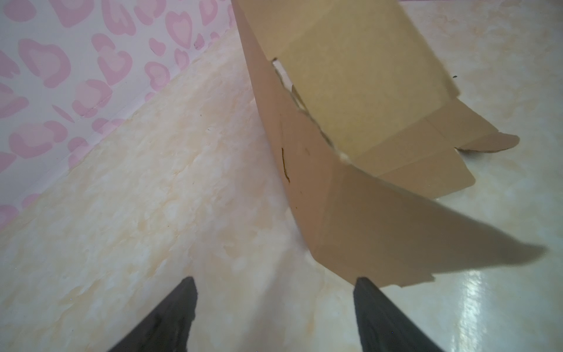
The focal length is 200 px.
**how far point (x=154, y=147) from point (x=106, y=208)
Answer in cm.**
11.4 cm

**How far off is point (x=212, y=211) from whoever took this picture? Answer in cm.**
25.3 cm

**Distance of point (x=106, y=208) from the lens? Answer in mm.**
295 mm

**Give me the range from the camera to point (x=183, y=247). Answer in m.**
0.235 m

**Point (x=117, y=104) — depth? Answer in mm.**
422 mm

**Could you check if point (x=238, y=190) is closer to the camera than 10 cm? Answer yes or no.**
no

